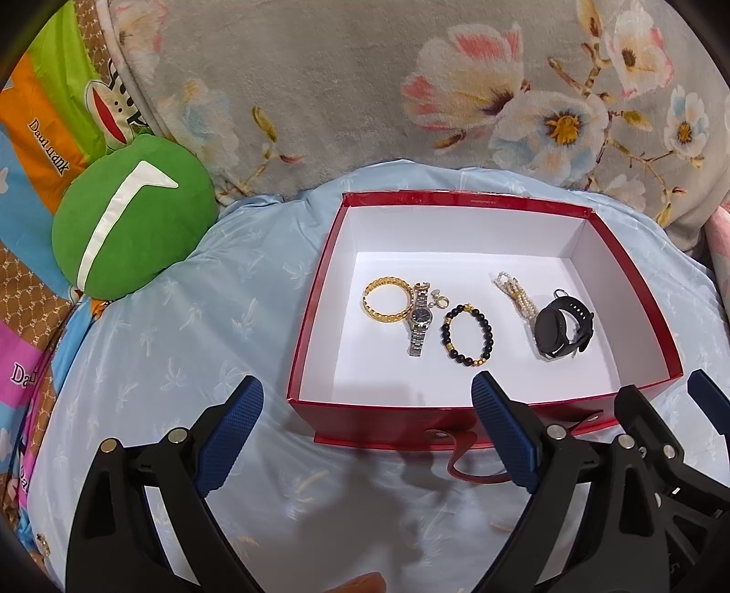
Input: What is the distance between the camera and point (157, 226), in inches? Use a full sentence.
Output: In camera coordinates, point (157, 226) has a depth of 15.3in.
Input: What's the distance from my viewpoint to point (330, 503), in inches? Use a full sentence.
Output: Along the camera's viewing axis, point (330, 503) is 7.0in out.
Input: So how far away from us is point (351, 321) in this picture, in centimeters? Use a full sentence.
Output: The range from the camera to point (351, 321) is 29.8cm.
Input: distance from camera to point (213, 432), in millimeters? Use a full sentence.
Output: From the viewpoint of this photo, point (213, 432) is 70mm away.
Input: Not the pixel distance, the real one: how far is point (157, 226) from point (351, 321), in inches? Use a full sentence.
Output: Taking depth into account, point (157, 226) and point (351, 321) are 15.6in apart.
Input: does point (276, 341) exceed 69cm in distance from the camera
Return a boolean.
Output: False
